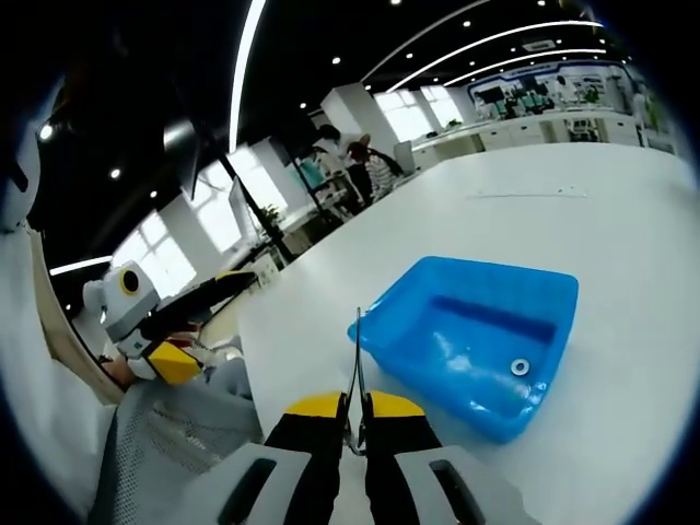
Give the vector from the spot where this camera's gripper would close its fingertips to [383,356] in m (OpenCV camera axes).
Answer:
(0.019, -0.004, 0.043)

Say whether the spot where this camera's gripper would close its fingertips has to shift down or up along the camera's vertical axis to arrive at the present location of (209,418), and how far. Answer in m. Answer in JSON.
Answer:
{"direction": "down", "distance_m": 0.105}

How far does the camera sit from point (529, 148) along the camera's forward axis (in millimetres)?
580

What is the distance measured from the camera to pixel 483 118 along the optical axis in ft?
12.563

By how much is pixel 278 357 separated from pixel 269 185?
437.7cm

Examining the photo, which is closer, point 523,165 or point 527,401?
point 527,401

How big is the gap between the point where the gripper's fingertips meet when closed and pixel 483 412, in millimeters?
73

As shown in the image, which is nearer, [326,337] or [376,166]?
[326,337]

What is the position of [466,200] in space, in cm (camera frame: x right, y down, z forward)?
(25.6, -18.0, 45.4)

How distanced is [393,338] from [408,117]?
6.097 metres

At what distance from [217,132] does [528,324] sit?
427.2cm

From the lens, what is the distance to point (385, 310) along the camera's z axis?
22.2 cm

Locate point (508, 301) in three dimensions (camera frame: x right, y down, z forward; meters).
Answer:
(0.137, 0.019, 0.171)

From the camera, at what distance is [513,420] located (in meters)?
0.076

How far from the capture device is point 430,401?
0.160 meters

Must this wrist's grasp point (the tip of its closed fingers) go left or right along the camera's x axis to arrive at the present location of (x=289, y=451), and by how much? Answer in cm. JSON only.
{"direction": "left", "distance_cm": 2.3}

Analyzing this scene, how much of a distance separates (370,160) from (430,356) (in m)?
2.095

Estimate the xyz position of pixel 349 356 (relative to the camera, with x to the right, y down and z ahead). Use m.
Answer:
(-0.004, 0.087, 0.255)

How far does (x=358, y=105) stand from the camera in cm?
322.7

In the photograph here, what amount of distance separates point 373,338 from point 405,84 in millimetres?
6792

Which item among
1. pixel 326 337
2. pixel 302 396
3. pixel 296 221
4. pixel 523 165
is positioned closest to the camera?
pixel 302 396

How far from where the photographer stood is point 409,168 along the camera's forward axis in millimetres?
1976

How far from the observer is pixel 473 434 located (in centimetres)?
11.9

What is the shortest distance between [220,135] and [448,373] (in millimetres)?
4363

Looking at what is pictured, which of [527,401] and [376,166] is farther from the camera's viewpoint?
[376,166]

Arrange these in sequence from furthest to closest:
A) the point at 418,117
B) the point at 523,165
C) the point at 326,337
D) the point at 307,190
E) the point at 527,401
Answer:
1. the point at 418,117
2. the point at 307,190
3. the point at 523,165
4. the point at 326,337
5. the point at 527,401

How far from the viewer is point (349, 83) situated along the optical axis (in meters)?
3.081
